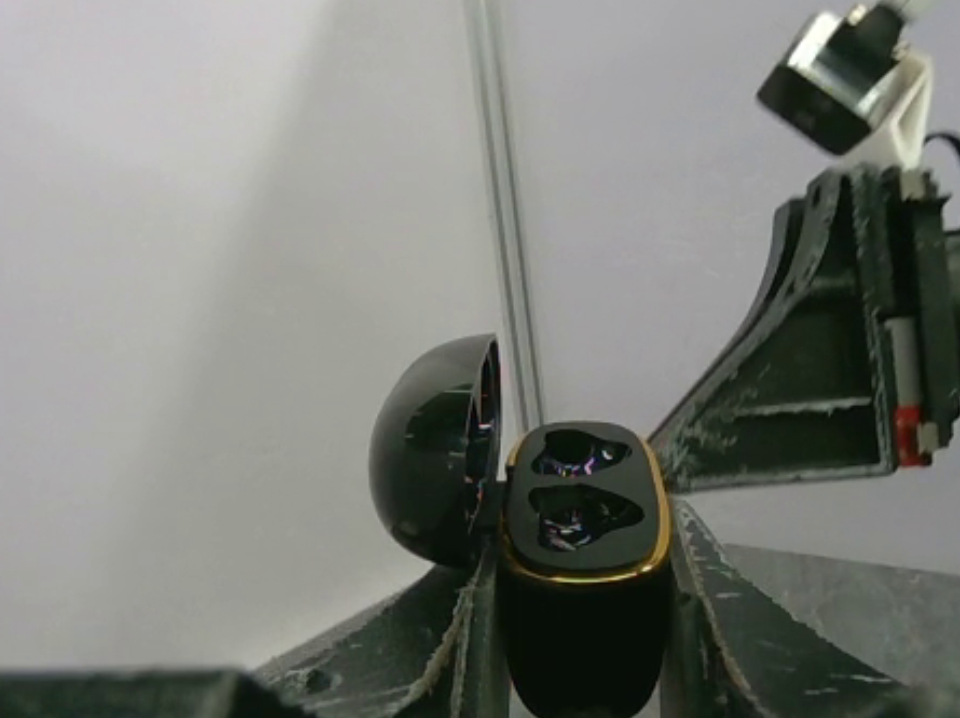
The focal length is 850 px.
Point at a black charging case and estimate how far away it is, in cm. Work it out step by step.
Position in the image: (587, 587)
Edges: (418, 361), (659, 668)
Size in the image = sqrt((659 - 418)^2 + (668 - 361)^2) = 390 px
Physical size: about 5.5 cm
Distance from the camera = focal length * physical size / size in the image = 850 * 5.5 / 390 = 12.0 cm
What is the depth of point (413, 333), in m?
0.925
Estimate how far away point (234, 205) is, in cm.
74.5
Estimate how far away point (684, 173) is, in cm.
88.7
